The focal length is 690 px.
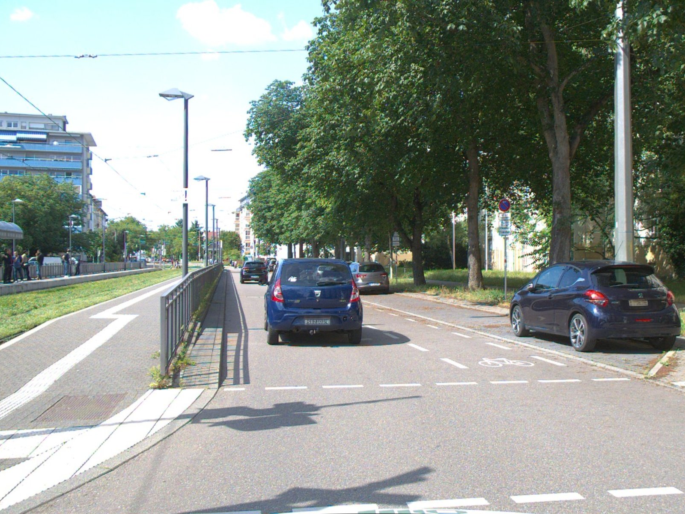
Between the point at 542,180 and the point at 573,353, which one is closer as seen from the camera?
the point at 573,353

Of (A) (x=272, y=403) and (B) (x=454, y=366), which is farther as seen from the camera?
(B) (x=454, y=366)

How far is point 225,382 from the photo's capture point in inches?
330

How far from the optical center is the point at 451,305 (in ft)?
74.4

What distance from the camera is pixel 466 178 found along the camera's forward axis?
88.3 feet

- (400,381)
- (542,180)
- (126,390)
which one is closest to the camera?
(126,390)

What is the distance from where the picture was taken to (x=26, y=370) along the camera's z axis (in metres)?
8.93

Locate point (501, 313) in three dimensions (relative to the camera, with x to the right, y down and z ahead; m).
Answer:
(4.44, 1.50, 19.11)

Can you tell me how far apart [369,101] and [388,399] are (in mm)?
14251

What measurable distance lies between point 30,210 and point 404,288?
203 ft

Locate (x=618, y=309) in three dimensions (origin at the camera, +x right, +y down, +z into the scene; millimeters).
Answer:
(4418, 801, 10873)

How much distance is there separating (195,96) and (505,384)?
9.44 meters

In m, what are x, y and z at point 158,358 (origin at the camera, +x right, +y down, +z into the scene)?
(-2.53, 1.34, 9.68)

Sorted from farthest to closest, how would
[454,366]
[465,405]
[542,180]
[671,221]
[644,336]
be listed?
[671,221] > [542,180] > [644,336] > [454,366] > [465,405]

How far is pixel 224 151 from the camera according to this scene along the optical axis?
4508 cm

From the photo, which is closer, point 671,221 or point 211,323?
point 211,323

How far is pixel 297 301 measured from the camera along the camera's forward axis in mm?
11587

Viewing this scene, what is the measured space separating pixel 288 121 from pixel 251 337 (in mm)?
18731

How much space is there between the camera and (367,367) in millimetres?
9574

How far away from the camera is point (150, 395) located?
7587 mm

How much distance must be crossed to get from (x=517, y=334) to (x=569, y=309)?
2377 mm

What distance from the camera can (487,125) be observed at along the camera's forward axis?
951 inches

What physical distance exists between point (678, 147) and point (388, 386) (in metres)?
16.7
